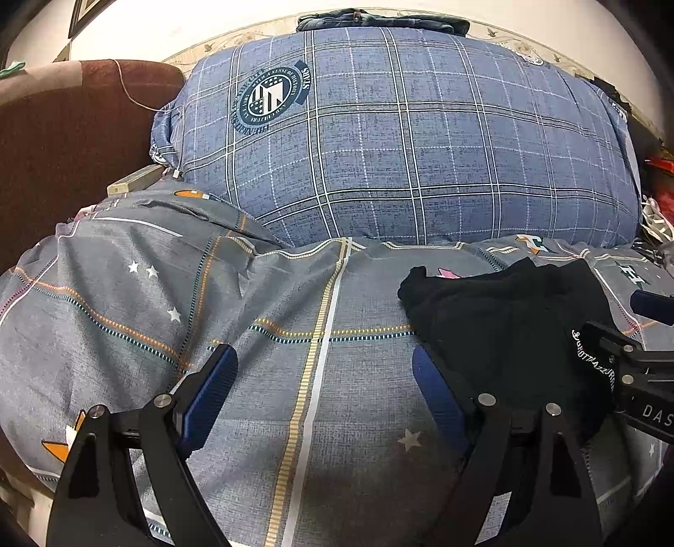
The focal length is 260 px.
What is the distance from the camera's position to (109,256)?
0.760 feet

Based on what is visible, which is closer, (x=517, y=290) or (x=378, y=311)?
(x=517, y=290)

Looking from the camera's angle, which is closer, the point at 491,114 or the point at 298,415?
the point at 298,415

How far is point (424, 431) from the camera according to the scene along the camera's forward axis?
15.0 centimetres

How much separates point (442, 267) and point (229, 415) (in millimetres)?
303

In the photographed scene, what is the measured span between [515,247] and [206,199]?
52.3 cm

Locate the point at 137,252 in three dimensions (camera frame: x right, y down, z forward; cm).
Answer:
(-22.3, -2.8, 25.0)

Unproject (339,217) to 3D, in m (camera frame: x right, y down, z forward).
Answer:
(0.026, -0.099, 0.429)

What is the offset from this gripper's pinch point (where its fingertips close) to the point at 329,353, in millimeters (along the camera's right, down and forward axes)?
(5, 35, 99)

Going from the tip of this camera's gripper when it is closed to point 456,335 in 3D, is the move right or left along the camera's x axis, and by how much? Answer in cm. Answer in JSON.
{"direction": "right", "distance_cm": 8.7}

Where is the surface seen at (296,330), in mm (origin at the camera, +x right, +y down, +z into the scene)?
(-28, 54, 259)

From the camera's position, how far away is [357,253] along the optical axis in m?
0.366

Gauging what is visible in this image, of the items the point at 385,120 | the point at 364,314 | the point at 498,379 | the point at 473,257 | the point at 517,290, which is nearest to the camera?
the point at 498,379

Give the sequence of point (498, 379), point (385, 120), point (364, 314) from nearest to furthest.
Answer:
point (498, 379), point (364, 314), point (385, 120)

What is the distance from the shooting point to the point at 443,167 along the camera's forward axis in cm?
37.9

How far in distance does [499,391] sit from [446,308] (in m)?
0.074

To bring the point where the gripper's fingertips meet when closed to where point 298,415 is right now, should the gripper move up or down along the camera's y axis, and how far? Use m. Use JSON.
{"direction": "down", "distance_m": 0.071}

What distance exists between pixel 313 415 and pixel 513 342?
15.3 centimetres

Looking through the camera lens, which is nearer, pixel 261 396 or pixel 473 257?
pixel 261 396

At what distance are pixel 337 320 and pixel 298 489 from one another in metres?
0.170

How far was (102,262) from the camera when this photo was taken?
0.221 meters

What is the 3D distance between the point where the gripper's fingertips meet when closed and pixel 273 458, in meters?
0.100

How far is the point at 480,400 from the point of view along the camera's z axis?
2.68 inches

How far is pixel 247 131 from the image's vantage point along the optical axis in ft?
1.321

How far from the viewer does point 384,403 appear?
176 mm

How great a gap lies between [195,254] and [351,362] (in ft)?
0.779

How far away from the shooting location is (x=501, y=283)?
179mm
